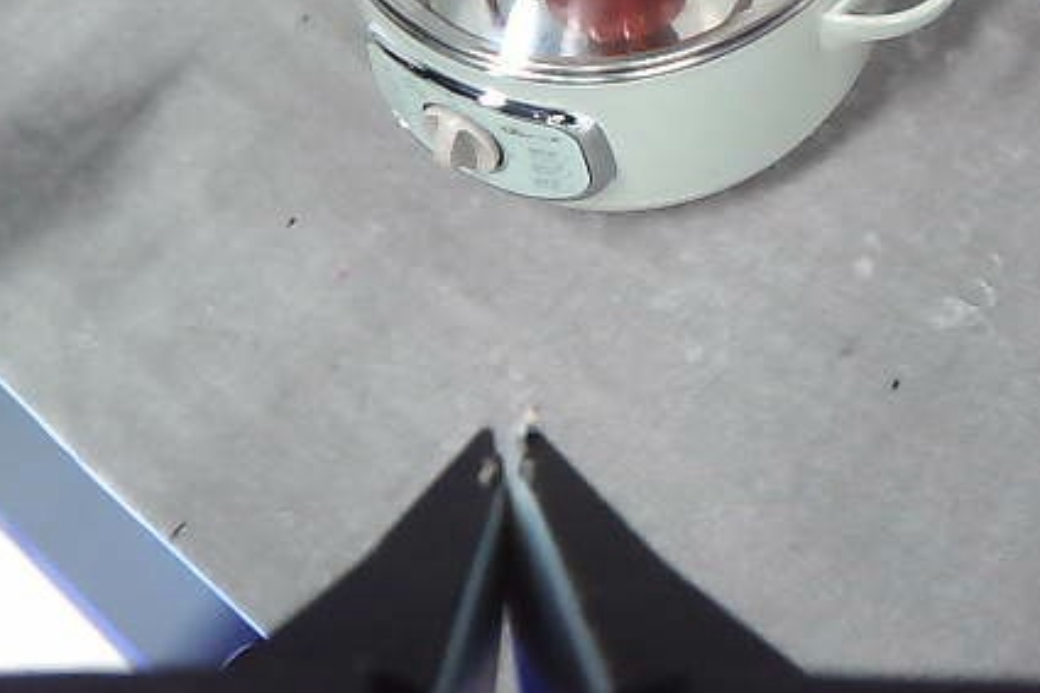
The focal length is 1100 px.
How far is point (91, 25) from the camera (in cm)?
63.2
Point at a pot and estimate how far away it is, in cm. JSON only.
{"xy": [644, 94], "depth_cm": 41.7}
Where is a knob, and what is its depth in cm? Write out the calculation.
Position in the image: (458, 143)
Endpoints: (425, 125), (499, 163)
Size in the image = sqrt((499 - 425)^2 + (163 - 125)^2) = 83 px
True size: about 3.6 cm
Distance = focal length * true size / size in the image = 1100 * 3.6 / 83 = 47.7 cm
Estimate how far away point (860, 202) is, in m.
0.517
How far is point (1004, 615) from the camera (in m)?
0.440
